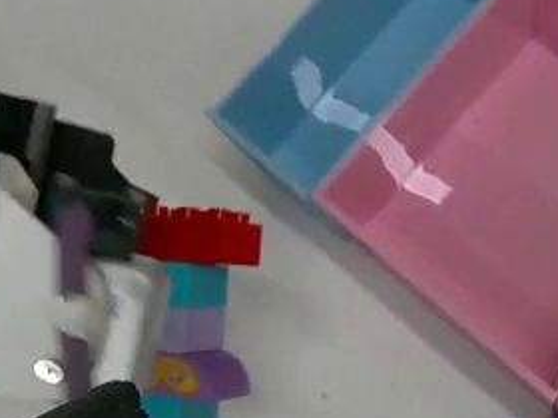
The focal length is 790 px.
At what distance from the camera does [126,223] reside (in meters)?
0.20

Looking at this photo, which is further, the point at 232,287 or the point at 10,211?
the point at 232,287

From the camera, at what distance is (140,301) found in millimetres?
200

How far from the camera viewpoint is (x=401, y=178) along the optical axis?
437mm

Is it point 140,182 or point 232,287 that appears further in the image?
point 140,182

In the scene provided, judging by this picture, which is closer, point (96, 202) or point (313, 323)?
point (96, 202)

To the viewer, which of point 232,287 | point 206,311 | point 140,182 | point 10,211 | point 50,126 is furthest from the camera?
point 140,182

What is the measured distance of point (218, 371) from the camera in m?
0.34

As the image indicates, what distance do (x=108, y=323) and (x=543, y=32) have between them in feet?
1.08

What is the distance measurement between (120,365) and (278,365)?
0.24 m

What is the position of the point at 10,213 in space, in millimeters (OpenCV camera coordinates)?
(-64, 2, 201)

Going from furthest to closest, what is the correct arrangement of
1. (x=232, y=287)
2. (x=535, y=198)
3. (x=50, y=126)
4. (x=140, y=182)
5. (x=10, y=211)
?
(x=140, y=182)
(x=232, y=287)
(x=535, y=198)
(x=50, y=126)
(x=10, y=211)

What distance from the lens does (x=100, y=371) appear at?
7.88 inches

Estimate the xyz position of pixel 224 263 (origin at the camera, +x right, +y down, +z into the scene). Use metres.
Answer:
(-0.022, 0.023, 0.334)

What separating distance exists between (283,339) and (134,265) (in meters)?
0.25

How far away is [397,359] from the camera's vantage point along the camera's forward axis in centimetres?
41.5

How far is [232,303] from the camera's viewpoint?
458mm

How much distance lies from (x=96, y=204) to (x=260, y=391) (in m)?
0.26

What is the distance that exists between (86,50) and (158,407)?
11.64 inches

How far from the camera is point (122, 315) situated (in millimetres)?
200

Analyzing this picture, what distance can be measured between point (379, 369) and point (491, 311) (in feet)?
0.22

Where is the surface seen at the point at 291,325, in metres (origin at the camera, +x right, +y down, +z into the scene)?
(0.008, 0.066, 0.441)

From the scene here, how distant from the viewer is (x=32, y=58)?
563 millimetres
